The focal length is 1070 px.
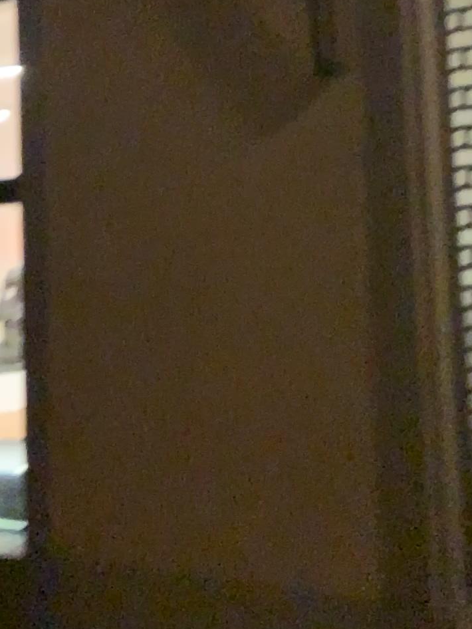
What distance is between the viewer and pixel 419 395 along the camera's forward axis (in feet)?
10.5

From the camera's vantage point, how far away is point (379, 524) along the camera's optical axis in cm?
329

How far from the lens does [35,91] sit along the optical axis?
157 inches

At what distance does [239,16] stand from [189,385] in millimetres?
1241

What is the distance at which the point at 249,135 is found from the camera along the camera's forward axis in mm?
3469

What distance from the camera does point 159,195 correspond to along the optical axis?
3702 mm

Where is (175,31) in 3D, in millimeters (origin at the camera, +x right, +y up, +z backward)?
(-215, 970, -3628)

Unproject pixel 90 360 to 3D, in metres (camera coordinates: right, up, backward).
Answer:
(-0.52, -0.16, -3.93)

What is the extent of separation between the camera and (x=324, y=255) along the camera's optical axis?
3334 mm

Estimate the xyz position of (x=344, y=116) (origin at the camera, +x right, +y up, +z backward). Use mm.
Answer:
(331, 608, -3246)

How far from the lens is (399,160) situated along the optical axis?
3.22 metres

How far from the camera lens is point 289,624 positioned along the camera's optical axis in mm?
3484

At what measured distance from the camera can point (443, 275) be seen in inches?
126
